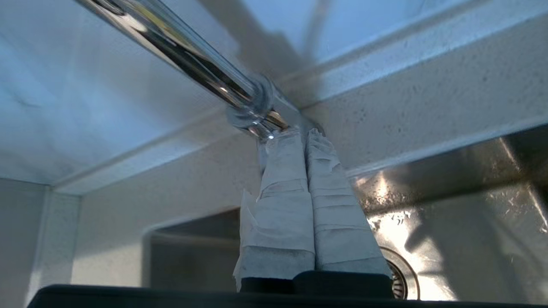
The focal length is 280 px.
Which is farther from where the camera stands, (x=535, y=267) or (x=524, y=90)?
(x=535, y=267)

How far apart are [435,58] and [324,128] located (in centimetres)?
13.4

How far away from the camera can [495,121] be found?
0.24 meters

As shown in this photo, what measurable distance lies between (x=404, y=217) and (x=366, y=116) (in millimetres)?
212

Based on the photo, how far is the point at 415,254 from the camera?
406mm

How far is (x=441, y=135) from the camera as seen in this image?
0.26 metres

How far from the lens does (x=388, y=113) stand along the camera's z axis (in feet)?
0.95

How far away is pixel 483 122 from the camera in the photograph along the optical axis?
9.70 inches

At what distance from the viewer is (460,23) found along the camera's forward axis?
26.0cm

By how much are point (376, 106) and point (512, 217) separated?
0.824 feet

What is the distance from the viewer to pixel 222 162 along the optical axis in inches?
14.84

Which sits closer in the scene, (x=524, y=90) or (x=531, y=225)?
(x=524, y=90)

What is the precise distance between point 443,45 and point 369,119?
100 millimetres

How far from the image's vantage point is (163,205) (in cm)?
41.2

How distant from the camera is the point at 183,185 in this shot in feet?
1.32

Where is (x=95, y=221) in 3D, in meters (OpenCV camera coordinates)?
(-0.316, 0.117, 0.481)

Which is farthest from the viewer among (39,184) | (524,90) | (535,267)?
(39,184)

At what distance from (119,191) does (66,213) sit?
12.0 cm

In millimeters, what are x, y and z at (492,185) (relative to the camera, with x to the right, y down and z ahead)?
(295, 41, 371)

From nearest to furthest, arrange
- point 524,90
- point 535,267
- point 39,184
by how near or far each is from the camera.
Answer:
point 524,90 < point 535,267 < point 39,184

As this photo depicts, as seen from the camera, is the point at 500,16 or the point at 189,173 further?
the point at 189,173

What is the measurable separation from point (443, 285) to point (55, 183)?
644 millimetres

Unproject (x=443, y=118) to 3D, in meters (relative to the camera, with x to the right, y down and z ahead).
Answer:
(0.162, -0.035, 0.263)
